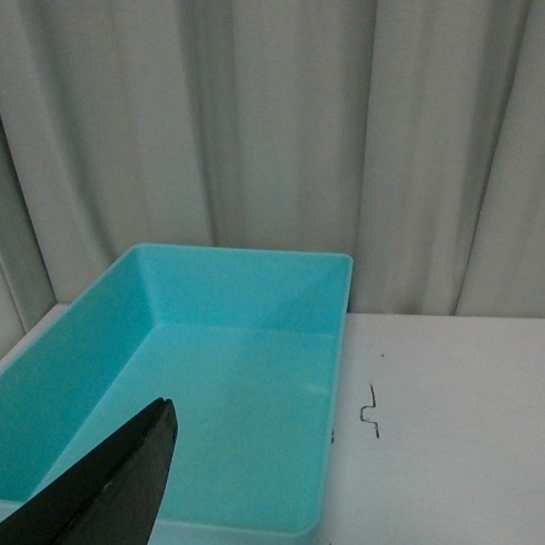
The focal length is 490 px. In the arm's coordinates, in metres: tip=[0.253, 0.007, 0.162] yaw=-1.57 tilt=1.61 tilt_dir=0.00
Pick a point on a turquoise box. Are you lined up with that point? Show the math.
Turquoise box: at (237, 390)
Going straight down, the gripper lands: below the picture
Offset right in the picture ≈ -0.084 m
Offset up in the picture ≈ 0.306 m
Picture right, in the arm's axes = (cos(yaw), sin(yaw)) = (cos(-1.57), sin(-1.57)) = (0.001, -1.000)
Picture up, in the arm's axes = (-sin(yaw), cos(yaw)) = (1.000, 0.001)
Move = offset right × picture right + offset up × picture up = -0.084 × (0.001, -1.000) + 0.306 × (1.000, 0.001) = (0.306, 0.084) m
New position = tip + move = (0.253, 0.007) + (0.306, 0.084) = (0.559, 0.091) m
Distance to move = √(0.306² + 0.084²) = 0.317 m
Lined up (within 0.02 m)? 0.317 ≥ 0.02, so no
